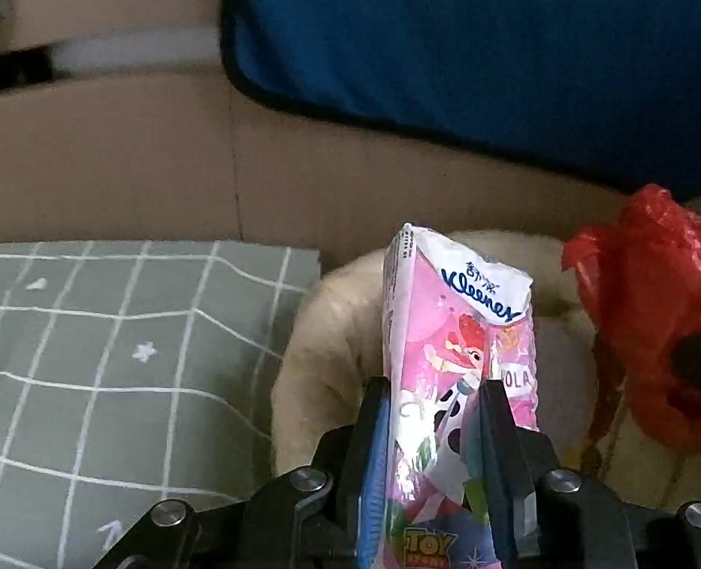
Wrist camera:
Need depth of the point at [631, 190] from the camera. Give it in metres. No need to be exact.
0.28
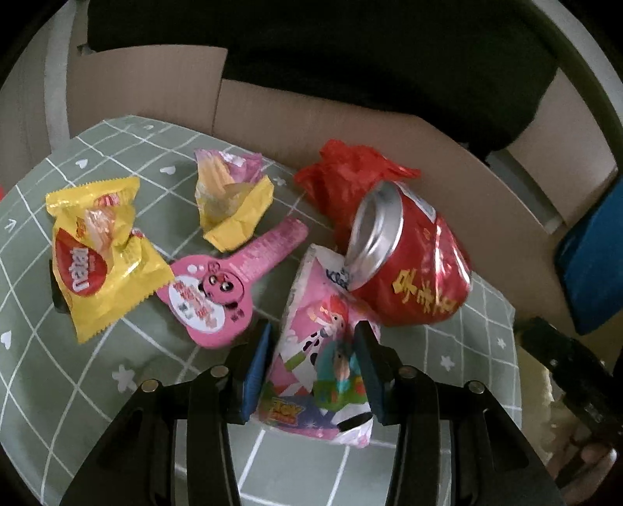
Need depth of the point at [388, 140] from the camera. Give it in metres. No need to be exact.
0.19
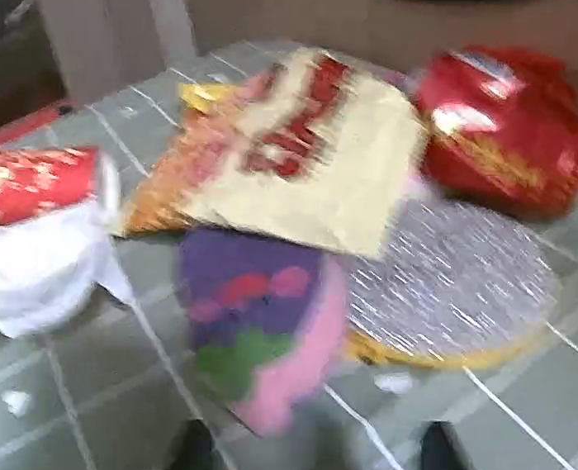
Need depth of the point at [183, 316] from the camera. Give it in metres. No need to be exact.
0.23
